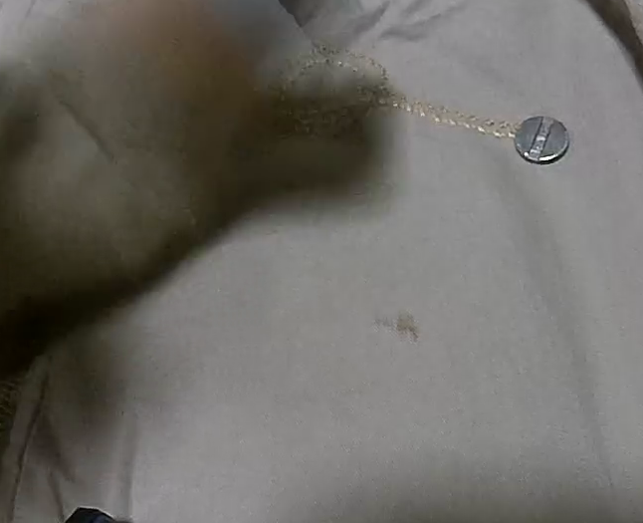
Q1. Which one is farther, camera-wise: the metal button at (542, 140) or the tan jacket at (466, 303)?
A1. The metal button is further.

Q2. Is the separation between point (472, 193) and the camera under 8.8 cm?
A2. no

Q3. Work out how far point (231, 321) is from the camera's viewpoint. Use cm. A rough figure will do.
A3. About 13 cm from the camera.

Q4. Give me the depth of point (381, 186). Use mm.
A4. Somewhere near 150 mm.

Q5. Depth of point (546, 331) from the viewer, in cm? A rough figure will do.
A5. 12 cm or so.

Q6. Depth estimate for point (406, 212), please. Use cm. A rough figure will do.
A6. Estimated at 14 cm.

